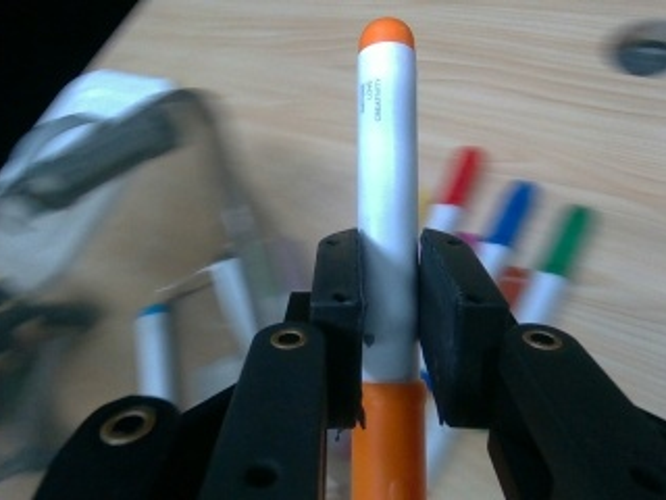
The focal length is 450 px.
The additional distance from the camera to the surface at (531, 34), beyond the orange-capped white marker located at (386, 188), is 0.222 m.
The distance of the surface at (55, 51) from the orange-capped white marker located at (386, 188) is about 0.658 m.
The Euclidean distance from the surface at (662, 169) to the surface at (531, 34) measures 0.141 m.
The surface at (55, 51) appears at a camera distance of 0.589 m.
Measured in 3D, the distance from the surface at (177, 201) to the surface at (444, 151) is 0.223 m.
